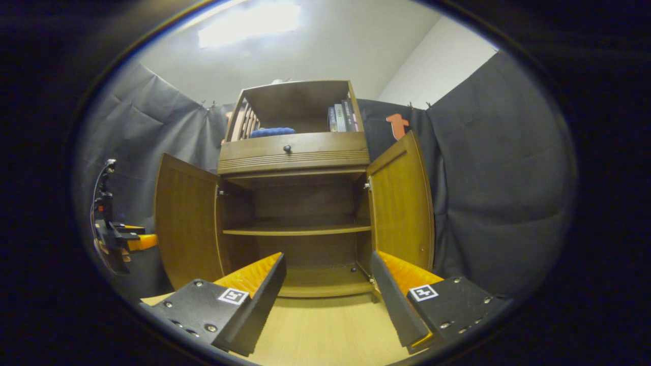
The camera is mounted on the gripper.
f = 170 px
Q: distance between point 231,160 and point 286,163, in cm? 21.3 centimeters
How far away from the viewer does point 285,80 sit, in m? 0.740 meters
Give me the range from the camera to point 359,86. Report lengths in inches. 82.5 inches
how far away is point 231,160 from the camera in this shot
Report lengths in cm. 51.0 centimeters
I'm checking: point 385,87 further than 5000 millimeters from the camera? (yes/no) no
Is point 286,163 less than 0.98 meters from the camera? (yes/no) yes
